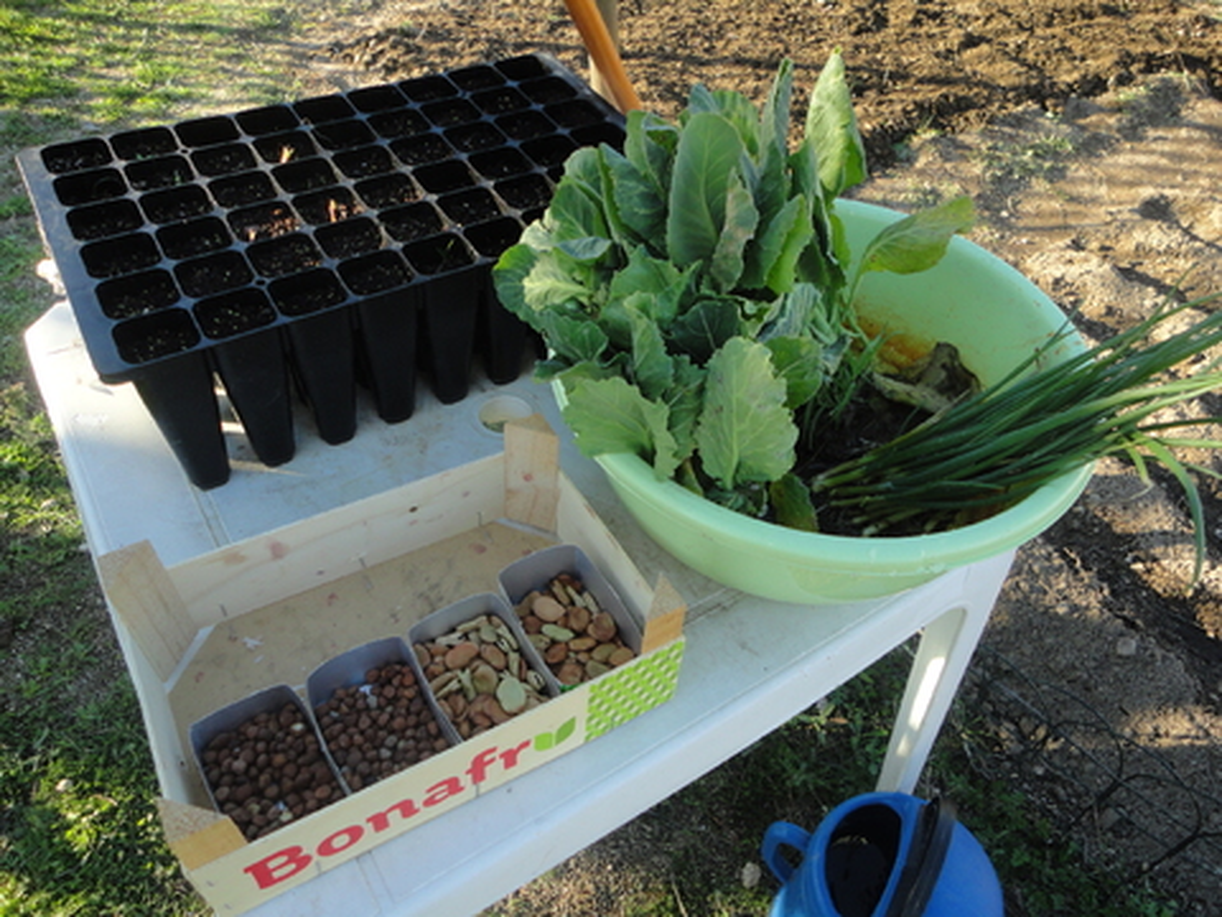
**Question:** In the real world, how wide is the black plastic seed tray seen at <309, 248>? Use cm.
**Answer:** 28.1 centimeters

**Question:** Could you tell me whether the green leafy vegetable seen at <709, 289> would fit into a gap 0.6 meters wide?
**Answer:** Yes

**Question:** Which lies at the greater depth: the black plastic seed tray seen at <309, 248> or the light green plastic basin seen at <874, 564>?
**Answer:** The black plastic seed tray

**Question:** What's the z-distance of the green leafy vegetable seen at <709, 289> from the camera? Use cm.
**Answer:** 89.5 centimeters

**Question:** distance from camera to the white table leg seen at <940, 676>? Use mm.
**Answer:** 1168 millimeters

